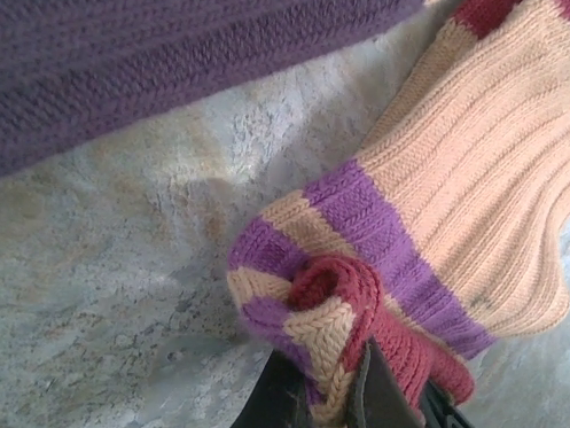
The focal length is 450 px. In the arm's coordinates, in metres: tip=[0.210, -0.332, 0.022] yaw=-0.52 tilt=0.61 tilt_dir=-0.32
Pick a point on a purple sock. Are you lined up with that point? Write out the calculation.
Purple sock: pixel (159, 18)
Going straight down, the gripper lands at: (287, 311)
Gap right in the picture ≈ -0.025 m
Gap up in the picture ≈ 0.065 m
Picture right, in the arm's axes = (cos(yaw), sin(yaw)) = (cos(-0.52), sin(-0.52)) = (0.868, -0.497)
Picture up, in the arm's axes = (-sin(yaw), cos(yaw)) = (0.497, 0.868)
Move = gap right · picture right + gap up · picture up = -0.025 · (0.868, -0.497) + 0.065 · (0.497, 0.868) = (0.011, 0.069) m
Goal = tip + move = (0.210, -0.332) + (0.011, 0.069) = (0.221, -0.263) m
Length of the move = √(0.011² + 0.069²) = 0.070 m
Lined up (within 0.02 m)? 0.070 ≥ 0.02, so no
